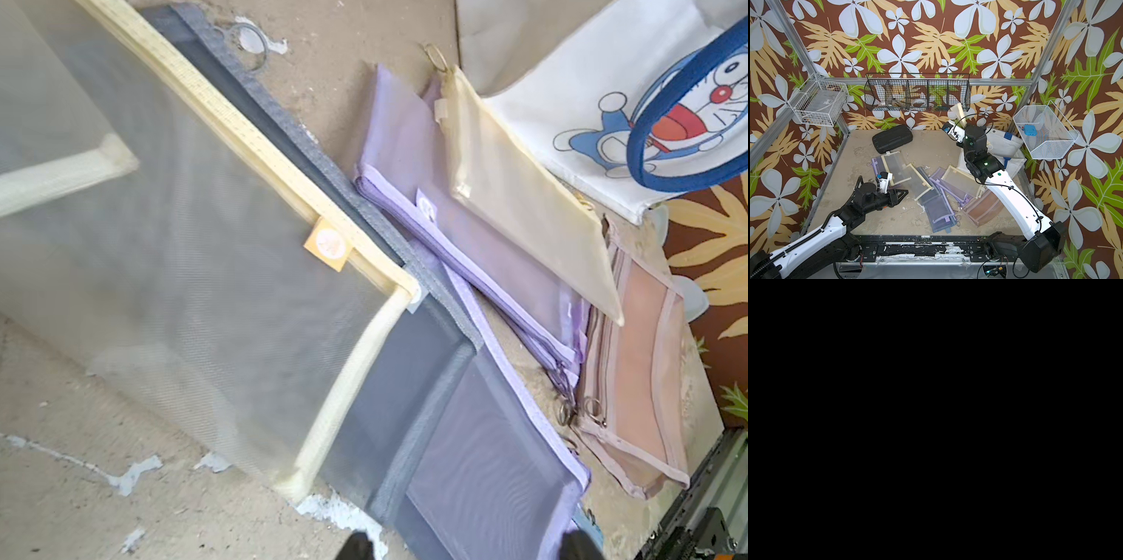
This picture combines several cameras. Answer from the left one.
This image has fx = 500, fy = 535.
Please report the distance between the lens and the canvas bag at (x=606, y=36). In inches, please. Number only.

13.1

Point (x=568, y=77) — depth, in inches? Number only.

14.4

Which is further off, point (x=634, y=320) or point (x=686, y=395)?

point (x=686, y=395)

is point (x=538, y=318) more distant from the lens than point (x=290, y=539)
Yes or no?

Yes

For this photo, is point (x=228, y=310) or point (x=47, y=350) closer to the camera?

point (x=47, y=350)

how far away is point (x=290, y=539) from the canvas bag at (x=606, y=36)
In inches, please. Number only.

13.9

